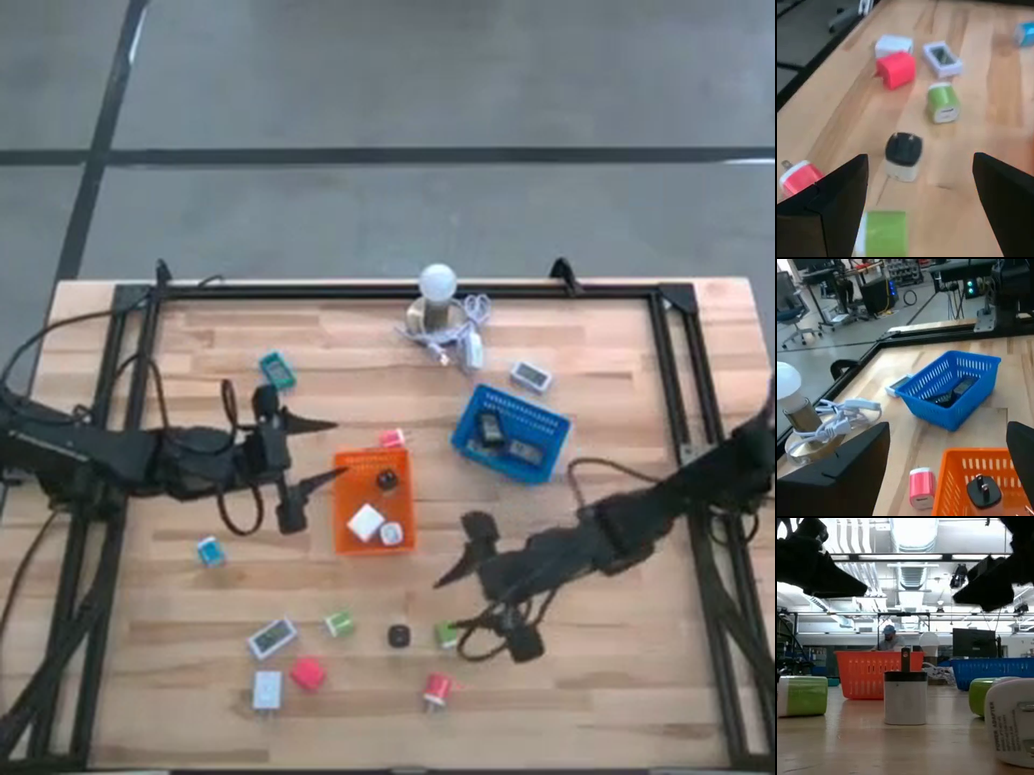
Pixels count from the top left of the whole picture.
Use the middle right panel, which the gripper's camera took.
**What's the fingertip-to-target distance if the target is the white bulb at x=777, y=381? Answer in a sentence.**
The fingertips are 301 millimetres from the white bulb at x=777, y=381.

